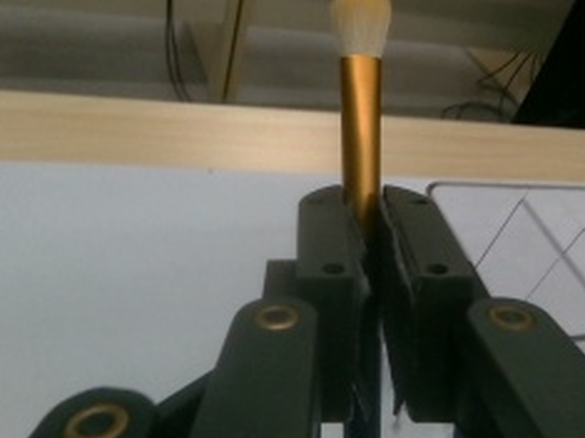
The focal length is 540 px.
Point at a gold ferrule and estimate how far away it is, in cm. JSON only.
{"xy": [359, 68], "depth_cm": 9.1}
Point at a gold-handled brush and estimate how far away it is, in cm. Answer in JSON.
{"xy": [359, 11], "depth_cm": 9.3}
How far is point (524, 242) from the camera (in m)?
0.186
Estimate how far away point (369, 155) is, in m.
0.091
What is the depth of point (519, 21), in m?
1.745
